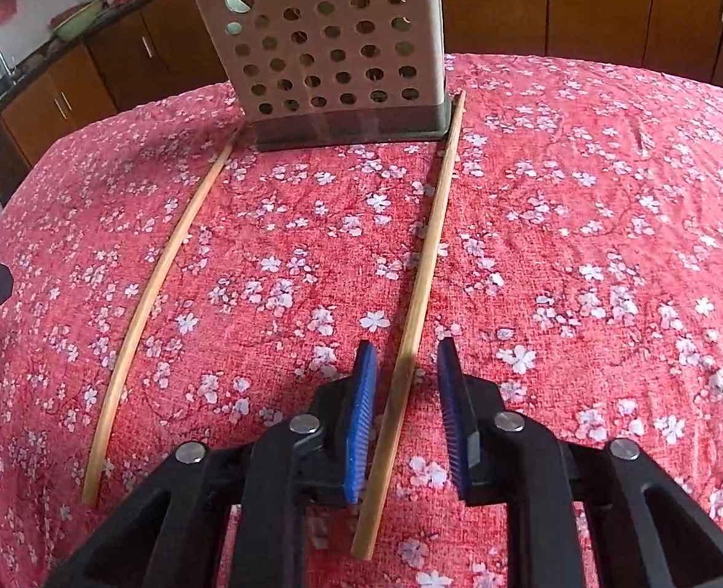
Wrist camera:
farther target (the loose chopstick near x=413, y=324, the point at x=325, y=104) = the point at x=325, y=104
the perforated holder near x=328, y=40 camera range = 167mm
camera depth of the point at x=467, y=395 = 91mm
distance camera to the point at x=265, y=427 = 139mm
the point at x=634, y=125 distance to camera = 191mm
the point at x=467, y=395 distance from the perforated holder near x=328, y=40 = 182mm
